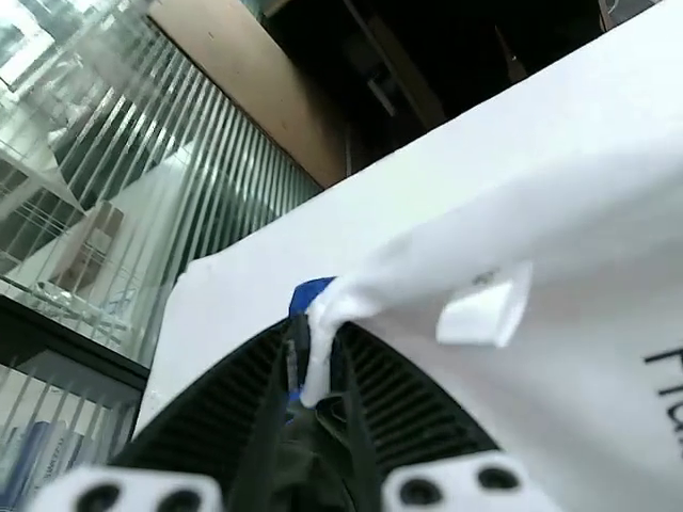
point (x=232, y=136) distance to camera: 1302 mm
point (x=263, y=168) distance to camera: 1343 mm
point (x=387, y=457) distance to camera: 84 mm
point (x=115, y=22) distance to camera: 1157 mm
point (x=550, y=121) distance to camera: 488 mm
